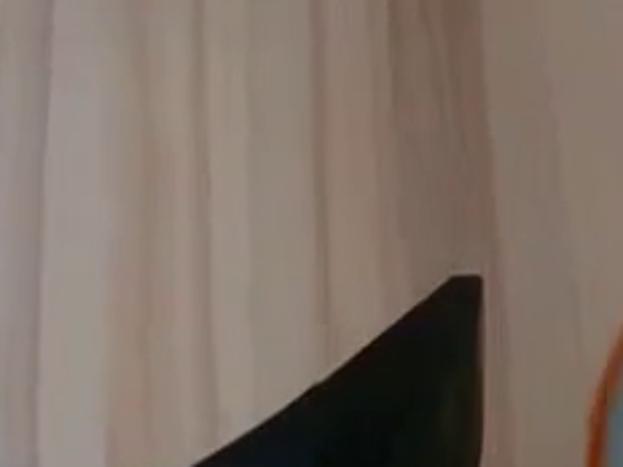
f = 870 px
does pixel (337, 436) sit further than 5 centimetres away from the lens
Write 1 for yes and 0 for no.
1

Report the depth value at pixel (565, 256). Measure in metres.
0.220

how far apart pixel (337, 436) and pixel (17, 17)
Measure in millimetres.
283

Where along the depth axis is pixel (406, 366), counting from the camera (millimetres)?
80

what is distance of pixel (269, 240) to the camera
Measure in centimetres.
25.9

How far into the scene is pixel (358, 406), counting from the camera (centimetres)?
7.3

